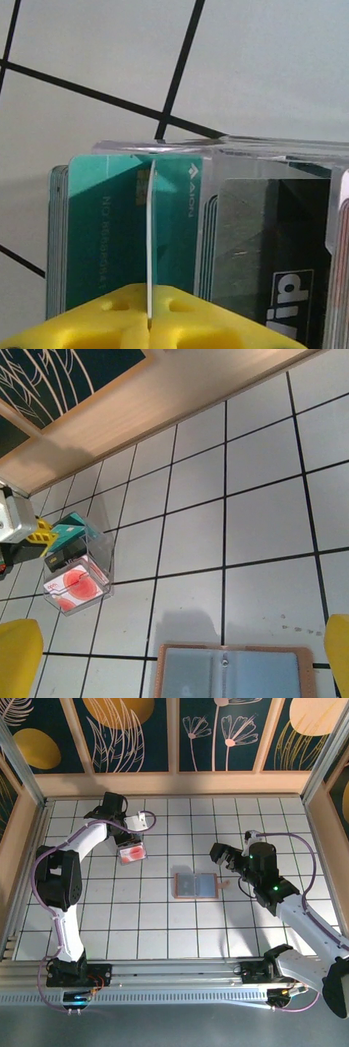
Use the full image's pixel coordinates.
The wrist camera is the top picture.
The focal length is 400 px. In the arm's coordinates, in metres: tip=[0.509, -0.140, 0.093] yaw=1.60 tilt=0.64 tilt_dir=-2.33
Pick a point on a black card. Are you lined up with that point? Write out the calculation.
Black card: at (274, 250)
Where the gripper would land if lowered straight down: (181, 280)
Offset right in the picture ≈ 0.023 m
Offset up in the picture ≈ 0.009 m
Picture right, in the arm's axes = (cos(yaw), sin(yaw)) = (cos(1.60), sin(1.60)) = (-0.029, 1.000)
Picture up, in the arm's axes = (-sin(yaw), cos(yaw)) = (-1.000, -0.029)
Move = offset right · picture right + offset up · picture up = 0.023 · (-0.029, 1.000) + 0.009 · (-1.000, -0.029) = (-0.010, 0.023) m
Goal = tip + move = (0.509, -0.140) + (-0.010, 0.023) = (0.499, -0.117) m
Length of the move = √((-0.010)² + 0.023²) = 0.025 m
Lined up (within 0.02 m)? 0.025 ≥ 0.02, so no
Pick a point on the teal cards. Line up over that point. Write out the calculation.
Teal cards: at (106, 230)
Where the gripper would land if lowered straight down: (181, 280)
Offset right in the picture ≈ -0.018 m
Offset up in the picture ≈ 0.015 m
Picture right, in the arm's axes = (cos(yaw), sin(yaw)) = (cos(1.60), sin(1.60)) = (-0.029, 1.000)
Picture up, in the arm's axes = (-sin(yaw), cos(yaw)) = (-1.000, -0.029)
Move = offset right · picture right + offset up · picture up = -0.018 · (-0.029, 1.000) + 0.015 · (-1.000, -0.029) = (-0.014, -0.018) m
Goal = tip + move = (0.509, -0.140) + (-0.014, -0.018) = (0.495, -0.158) m
Length of the move = √((-0.014)² + (-0.018)²) = 0.023 m
Lined up before moving (within 0.02 m)? 0.023 ≥ 0.02, so no
